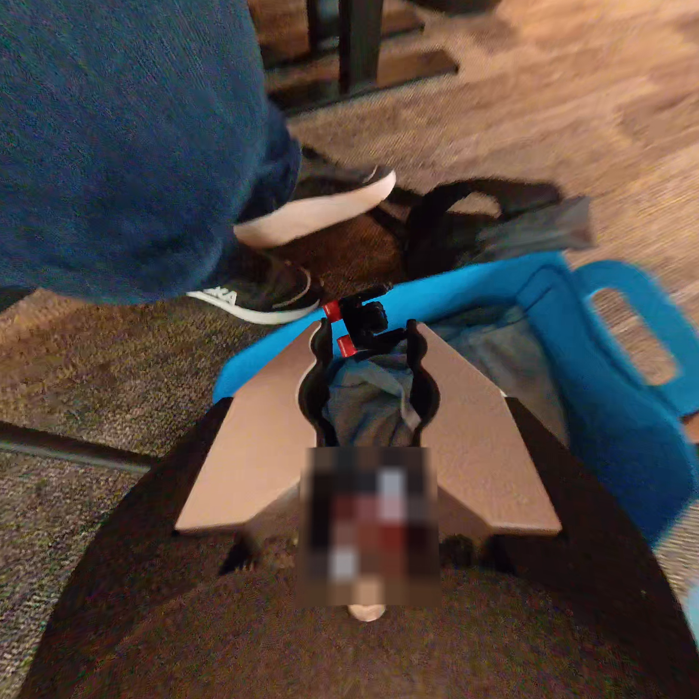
Of the two, the carpeted floor at (92, 361) and the blue tote bag at (619, 374), which is closest to the camera?
[a] the blue tote bag
[b] the carpeted floor
[a] the blue tote bag
nearer the camera? point (156, 224) or point (311, 305)
[a] point (156, 224)
[b] point (311, 305)
[a] point (156, 224)
How much distance separates the camera from point (241, 420)?
[a] 7 inches
[b] 3 inches
[b] 3 inches
The blue tote bag at (619, 374) and point (156, 224): distance?
[a] 35 inches
[b] 18 inches
[b] 18 inches
So how far is the carpeted floor at (92, 361) from point (216, 168)?
[a] 12 inches
[b] 20 inches
[c] 32 inches
[b] 20 inches
Depth estimate for point (302, 414), please.
[a] 2 inches
[b] 3 inches
[b] 3 inches
Distance from point (485, 522) to point (311, 305)?
[a] 22 inches
[b] 142 inches
[c] 41 inches
[d] 76 inches
[a] 22 inches
